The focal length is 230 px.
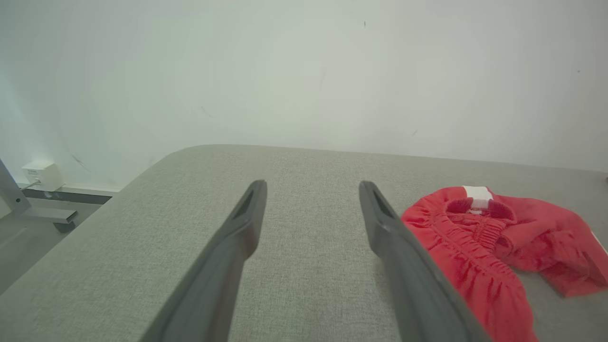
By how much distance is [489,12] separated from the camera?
19.14 inches

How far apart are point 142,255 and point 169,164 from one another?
221 millimetres

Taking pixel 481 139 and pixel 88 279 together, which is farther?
pixel 481 139

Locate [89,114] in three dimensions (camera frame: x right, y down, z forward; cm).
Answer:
(-62.4, -14.7, 65.4)

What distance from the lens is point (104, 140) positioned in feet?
2.262

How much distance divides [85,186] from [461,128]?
1.205m

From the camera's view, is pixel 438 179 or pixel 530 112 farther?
pixel 530 112

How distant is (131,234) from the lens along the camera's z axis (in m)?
0.263

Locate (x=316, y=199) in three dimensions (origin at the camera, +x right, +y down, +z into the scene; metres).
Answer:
(0.019, 0.047, 0.307)

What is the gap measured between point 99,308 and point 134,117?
608mm

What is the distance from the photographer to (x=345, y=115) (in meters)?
0.609

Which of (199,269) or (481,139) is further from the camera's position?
(481,139)

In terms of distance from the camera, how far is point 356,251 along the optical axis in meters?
0.237

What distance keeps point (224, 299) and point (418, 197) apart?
0.311 m

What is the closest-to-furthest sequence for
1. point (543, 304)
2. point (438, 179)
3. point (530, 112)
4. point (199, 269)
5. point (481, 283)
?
point (199, 269) < point (481, 283) < point (543, 304) < point (438, 179) < point (530, 112)

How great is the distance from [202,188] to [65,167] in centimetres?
77.2

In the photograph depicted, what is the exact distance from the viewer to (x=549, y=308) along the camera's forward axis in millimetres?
190

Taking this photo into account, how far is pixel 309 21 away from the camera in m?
0.517

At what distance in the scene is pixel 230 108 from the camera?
617mm

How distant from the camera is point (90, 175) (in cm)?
75.4

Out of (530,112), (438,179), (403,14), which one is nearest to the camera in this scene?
(438,179)

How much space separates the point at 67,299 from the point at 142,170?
24.13 inches

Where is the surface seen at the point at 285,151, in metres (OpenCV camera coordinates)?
(-0.033, -0.024, 0.455)
